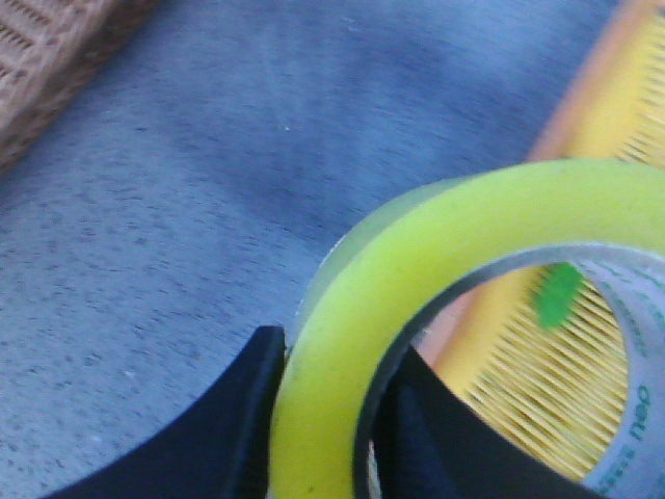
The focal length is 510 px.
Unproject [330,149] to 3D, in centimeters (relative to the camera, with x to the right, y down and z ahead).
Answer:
(0.1, -5.2, 30.2)

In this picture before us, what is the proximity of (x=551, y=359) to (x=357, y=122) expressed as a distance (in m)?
0.167

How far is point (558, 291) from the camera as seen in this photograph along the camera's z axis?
24.6cm

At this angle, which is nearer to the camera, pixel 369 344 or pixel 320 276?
pixel 369 344

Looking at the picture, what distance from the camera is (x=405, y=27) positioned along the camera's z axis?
32.1cm

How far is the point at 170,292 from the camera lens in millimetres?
282

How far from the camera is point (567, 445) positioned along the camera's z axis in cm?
24.8

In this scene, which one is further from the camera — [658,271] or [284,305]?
[284,305]

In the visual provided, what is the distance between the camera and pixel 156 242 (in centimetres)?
29.0

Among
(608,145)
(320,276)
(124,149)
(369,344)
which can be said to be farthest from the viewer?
(124,149)

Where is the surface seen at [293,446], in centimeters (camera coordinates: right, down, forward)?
(-0.6, 3.5, 8.5)

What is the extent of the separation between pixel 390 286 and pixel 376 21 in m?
0.280

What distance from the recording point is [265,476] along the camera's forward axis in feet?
0.296

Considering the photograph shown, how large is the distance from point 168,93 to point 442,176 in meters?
0.171

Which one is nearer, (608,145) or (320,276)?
(320,276)

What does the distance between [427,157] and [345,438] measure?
234 mm

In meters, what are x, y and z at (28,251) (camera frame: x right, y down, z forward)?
(-0.169, 0.008, 0.291)

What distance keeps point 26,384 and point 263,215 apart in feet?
0.501

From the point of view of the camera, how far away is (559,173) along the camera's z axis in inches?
3.20

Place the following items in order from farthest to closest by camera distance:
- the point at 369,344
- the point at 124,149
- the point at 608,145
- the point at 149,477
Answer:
the point at 124,149
the point at 608,145
the point at 369,344
the point at 149,477

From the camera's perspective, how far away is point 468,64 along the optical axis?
12.40 inches

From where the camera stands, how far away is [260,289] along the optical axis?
281 millimetres

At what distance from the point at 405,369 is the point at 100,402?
0.231 m
